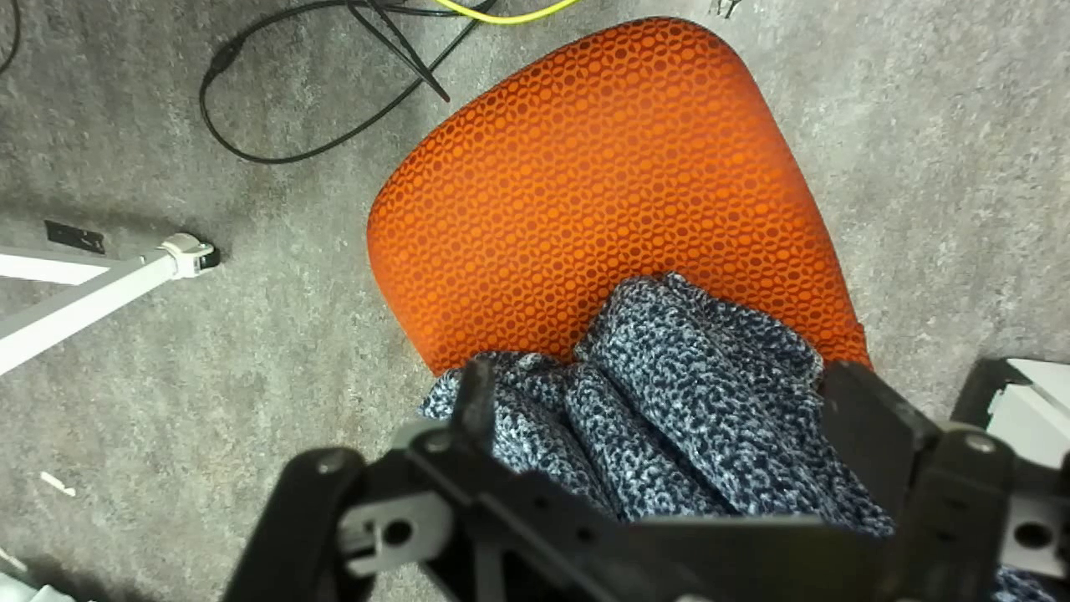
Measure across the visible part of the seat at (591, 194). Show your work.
Real span ≈ 51.6 cm
Endpoints: (376, 199), (807, 190)
Apparent span = √((807 − 376)² + (199 − 190)²) = 431 px
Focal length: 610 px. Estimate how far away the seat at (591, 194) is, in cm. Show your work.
Distance = focal length × real span ÷ apparent span = 610 × 51.6 ÷ 431 = 73.0 cm
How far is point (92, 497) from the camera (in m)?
1.756
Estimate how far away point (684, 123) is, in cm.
67.1
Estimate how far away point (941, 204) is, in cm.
111.6
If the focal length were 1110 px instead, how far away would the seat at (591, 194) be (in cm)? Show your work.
Distance = focal length × real span ÷ apparent span = 1110 × 51.6 ÷ 431 = 132.9 cm
